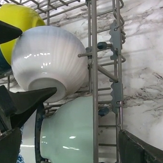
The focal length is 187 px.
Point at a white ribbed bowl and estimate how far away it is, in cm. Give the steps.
Pixel: (48, 56)
Opposite edges: (32, 28), (66, 96)
Size in the image = sqrt((66 - 32)^2 + (96 - 28)^2) = 76 px
Real size ≈ 10.3 cm
Distance = focal length * real size / size in the image = 187 * 10.3 / 76 = 25.3 cm
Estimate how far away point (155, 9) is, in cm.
30.2
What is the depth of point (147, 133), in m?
0.290
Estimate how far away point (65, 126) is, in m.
0.216
